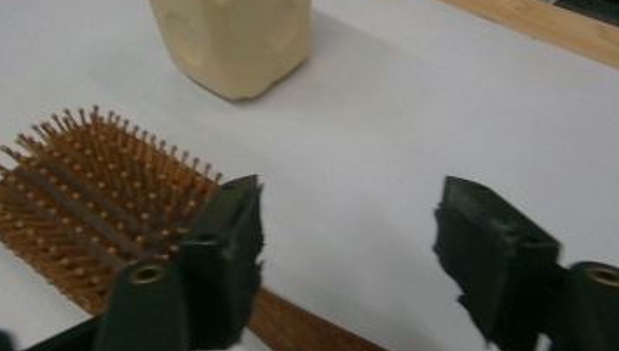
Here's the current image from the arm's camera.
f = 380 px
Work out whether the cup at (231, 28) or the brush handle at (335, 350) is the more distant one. cup
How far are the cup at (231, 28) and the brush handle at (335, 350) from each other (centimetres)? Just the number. 17
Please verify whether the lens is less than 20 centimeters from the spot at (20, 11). no
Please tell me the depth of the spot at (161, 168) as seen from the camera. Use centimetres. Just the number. 19
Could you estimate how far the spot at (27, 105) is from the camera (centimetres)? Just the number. 26
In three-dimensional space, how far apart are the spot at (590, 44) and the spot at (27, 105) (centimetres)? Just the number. 44
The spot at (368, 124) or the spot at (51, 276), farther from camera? spot at (368, 124)
